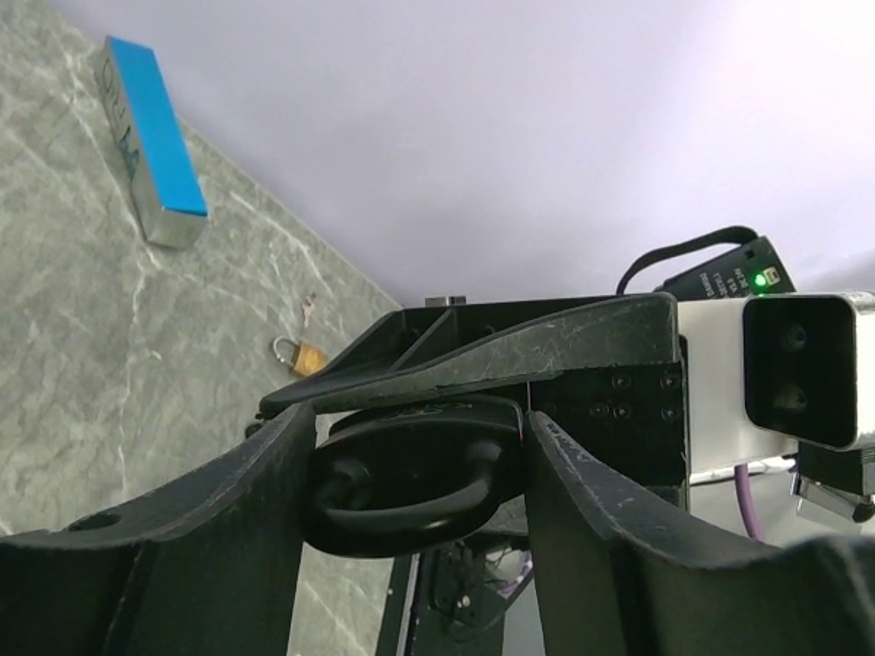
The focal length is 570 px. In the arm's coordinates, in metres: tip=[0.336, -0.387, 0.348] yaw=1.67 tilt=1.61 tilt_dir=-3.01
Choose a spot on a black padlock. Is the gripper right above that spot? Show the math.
Black padlock: pixel (409, 475)
Spot straight below the gripper: (423, 422)
Gap right in the image: about -0.004 m
Gap up in the image: about -0.018 m
Image right, in the arm's axes = (cos(yaw), sin(yaw)) = (cos(1.67), sin(1.67)) = (-0.099, 0.995)
Image up, in the arm's axes = (-sin(yaw), cos(yaw)) = (-0.995, -0.099)
Move = gap right * image right + gap up * image up = -0.004 * (-0.099, 0.995) + (-0.018) * (-0.995, -0.099) = (0.018, -0.002) m
Goal = tip + move = (0.336, -0.387) + (0.018, -0.002) = (0.354, -0.389) m
Length of the move = sqrt(0.018^2 + (-0.002)^2) = 0.018 m
Lined up (within 0.02 m)? 0.018 < 0.02, so yes
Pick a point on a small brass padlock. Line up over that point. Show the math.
Small brass padlock: pixel (297, 352)
Spot straight below the gripper: (423, 422)
Gap right in the image: about 0.103 m (as if seen from straight overhead; perspective puts the point's pixel left of the landing spot)
Gap up in the image: about 0.297 m
Image right, in the arm's axes = (cos(yaw), sin(yaw)) = (cos(1.67), sin(1.67)) = (-0.099, 0.995)
Image up, in the arm's axes = (-sin(yaw), cos(yaw)) = (-0.995, -0.099)
Move = gap right * image right + gap up * image up = 0.103 * (-0.099, 0.995) + 0.297 * (-0.995, -0.099) = (-0.306, 0.073) m
Goal = tip + move = (0.336, -0.387) + (-0.306, 0.073) = (0.030, -0.314) m
Length of the move = sqrt((-0.306)^2 + 0.073^2) = 0.315 m
Lined up already (within 0.02 m)? 0.315 >= 0.02, so no
